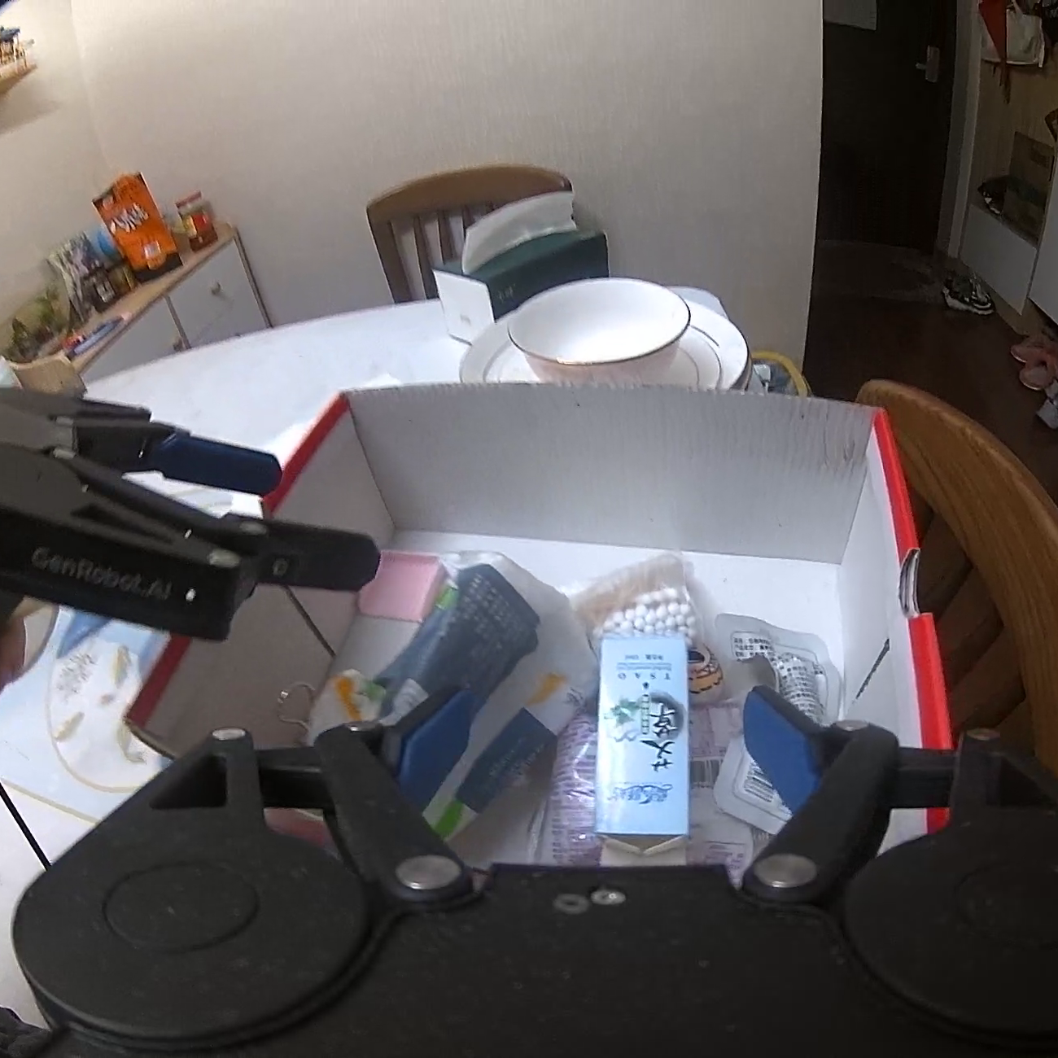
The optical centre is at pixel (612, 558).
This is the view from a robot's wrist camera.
Question: What is the position of the pink eraser in meters, measured from the camera along the axes x right, y down, z forward?
Answer: -0.122, 0.017, 0.345

Question: Could you estimate the x, y, z coordinates of the tissue pack relative to the camera? I'd like them in meters, and the axes are x right, y down, z forward.
Answer: -0.046, 0.028, 0.194

